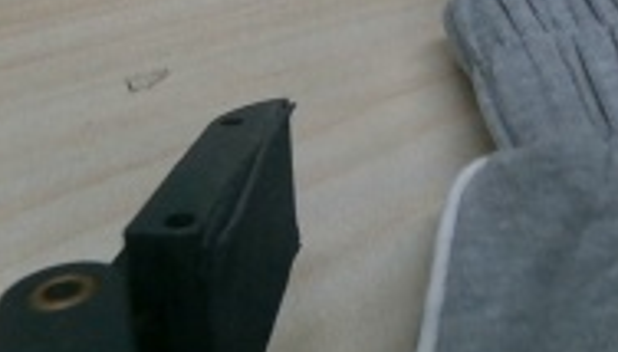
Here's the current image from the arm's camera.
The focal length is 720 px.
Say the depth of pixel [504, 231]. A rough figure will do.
121 mm
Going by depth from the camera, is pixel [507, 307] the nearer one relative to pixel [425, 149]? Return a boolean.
true
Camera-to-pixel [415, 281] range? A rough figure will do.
138 mm
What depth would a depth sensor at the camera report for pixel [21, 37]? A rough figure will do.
161 mm
